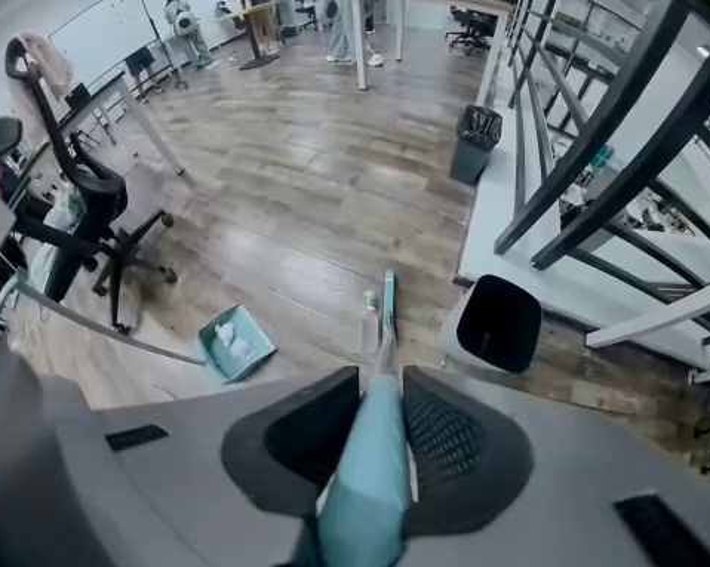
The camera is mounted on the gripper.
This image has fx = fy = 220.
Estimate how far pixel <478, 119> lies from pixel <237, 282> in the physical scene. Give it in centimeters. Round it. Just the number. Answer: 131
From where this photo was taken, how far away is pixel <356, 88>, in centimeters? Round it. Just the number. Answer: 139
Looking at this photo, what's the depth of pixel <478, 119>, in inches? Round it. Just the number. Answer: 31
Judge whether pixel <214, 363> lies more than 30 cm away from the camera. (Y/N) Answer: Y
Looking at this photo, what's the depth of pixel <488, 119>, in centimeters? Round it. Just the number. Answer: 76
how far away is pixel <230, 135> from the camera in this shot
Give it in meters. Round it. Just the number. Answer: 1.31
